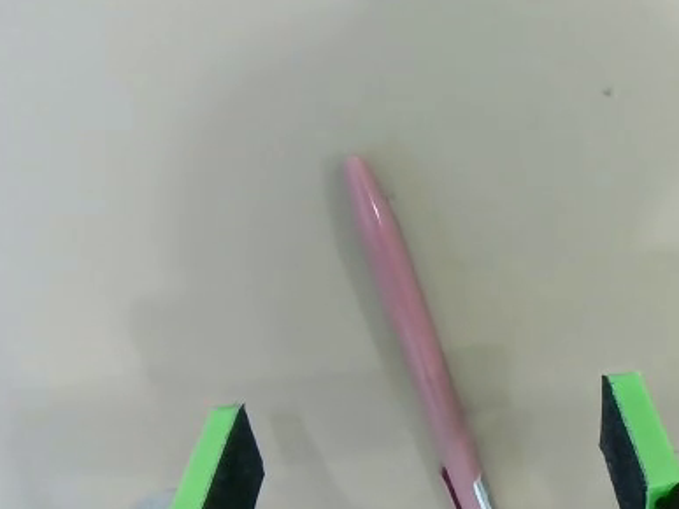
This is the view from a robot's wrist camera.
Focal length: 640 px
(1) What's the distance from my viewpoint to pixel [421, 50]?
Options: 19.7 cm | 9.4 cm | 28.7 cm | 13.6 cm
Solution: 13.6 cm
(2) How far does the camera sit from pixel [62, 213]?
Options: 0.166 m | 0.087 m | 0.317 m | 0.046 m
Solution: 0.166 m
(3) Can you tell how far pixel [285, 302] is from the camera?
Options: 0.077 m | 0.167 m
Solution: 0.167 m
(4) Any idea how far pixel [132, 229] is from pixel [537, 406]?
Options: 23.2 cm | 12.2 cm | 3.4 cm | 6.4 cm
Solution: 12.2 cm
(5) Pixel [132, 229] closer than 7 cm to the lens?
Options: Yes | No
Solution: No
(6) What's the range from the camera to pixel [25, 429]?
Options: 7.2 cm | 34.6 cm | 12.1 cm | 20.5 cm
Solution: 20.5 cm
